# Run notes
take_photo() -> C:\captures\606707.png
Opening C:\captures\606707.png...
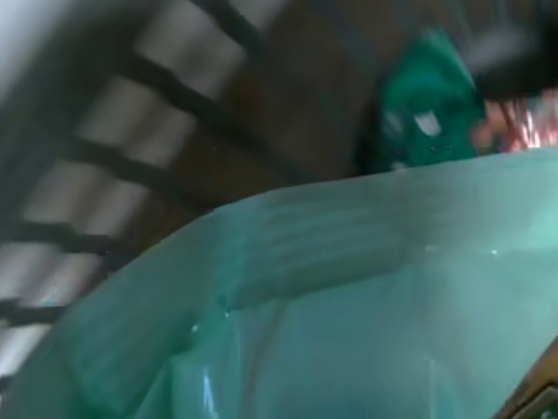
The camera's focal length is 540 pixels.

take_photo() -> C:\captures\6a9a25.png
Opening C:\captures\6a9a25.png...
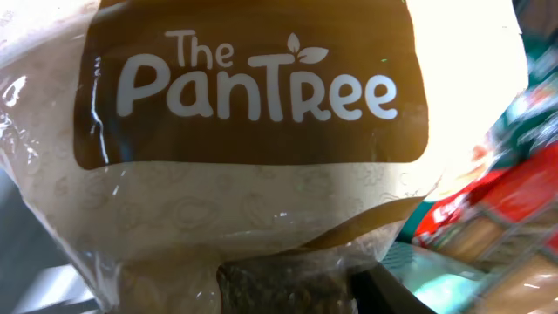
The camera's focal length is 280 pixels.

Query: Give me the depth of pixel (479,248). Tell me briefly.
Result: It's about 19 centimetres away.
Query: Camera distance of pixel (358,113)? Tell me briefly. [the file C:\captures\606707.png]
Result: I'd estimate 32 centimetres.
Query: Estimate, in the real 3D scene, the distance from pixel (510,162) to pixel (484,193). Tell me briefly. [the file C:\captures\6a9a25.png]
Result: Roughly 3 centimetres in a straight line.
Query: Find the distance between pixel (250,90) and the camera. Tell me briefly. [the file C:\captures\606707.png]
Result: Pixel (250,90) sits about 26 centimetres away.
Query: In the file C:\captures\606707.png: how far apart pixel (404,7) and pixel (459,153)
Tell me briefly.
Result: About 9 centimetres apart.
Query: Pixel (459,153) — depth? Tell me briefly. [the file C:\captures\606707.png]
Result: It's about 27 centimetres away.
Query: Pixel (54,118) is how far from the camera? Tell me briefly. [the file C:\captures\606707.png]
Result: 20 centimetres from the camera.
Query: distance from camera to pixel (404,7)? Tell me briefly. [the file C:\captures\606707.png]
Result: It's roughly 29 centimetres from the lens.
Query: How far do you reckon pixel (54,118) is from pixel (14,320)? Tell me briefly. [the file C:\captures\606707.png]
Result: Approximately 9 centimetres.
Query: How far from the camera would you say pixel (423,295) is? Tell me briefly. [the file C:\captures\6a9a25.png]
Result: About 18 centimetres from the camera.
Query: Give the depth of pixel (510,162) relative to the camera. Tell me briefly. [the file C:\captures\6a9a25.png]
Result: About 19 centimetres from the camera.
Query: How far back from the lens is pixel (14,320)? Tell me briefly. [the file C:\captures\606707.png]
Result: That's 23 centimetres.
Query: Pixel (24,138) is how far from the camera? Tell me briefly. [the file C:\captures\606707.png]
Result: 20 centimetres, roughly.
